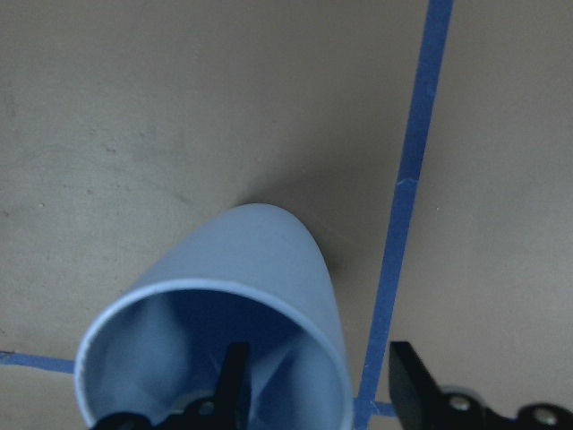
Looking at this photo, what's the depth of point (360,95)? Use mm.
186 millimetres.
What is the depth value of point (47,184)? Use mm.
211 millimetres, roughly.
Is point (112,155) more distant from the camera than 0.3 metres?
nope
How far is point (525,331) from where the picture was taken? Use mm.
218 millimetres or so.
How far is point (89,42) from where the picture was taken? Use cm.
Somewhere near 19 centimetres.
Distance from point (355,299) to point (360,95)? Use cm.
Around 10 centimetres, point to point.
